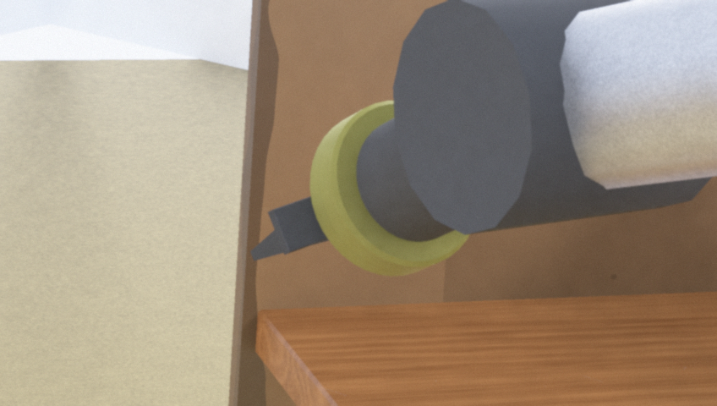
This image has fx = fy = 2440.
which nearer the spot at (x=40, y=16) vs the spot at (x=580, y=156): spot at (x=580, y=156)
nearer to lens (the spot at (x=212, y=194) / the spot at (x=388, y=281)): spot at (x=388, y=281)
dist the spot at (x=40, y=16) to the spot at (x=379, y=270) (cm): 466
